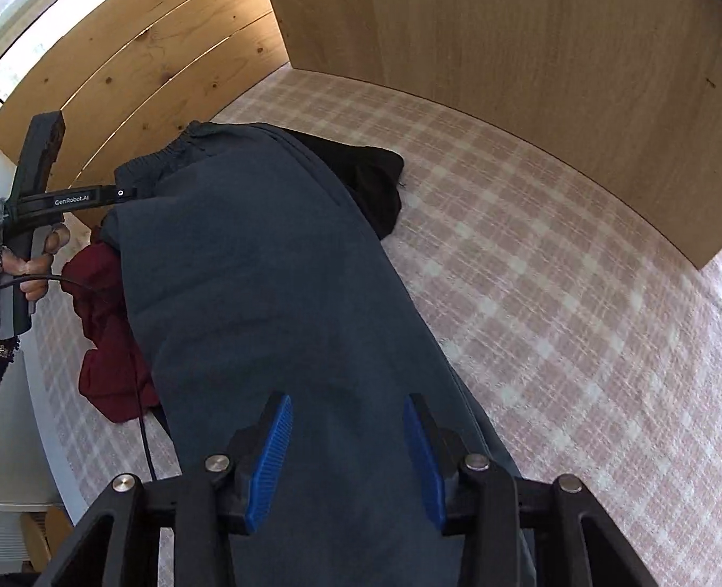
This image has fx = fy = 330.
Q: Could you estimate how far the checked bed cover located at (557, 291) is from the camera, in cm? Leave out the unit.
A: 19.5
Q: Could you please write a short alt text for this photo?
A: A hand-held gripper holds the waistband of a dark garment laid out on a checked cover.
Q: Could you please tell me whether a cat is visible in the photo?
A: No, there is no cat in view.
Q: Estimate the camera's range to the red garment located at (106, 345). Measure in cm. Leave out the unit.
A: 22.2
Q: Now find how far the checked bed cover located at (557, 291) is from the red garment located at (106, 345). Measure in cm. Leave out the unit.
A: 36.3
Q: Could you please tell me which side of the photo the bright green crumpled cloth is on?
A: The left, but it's dark red, not green.
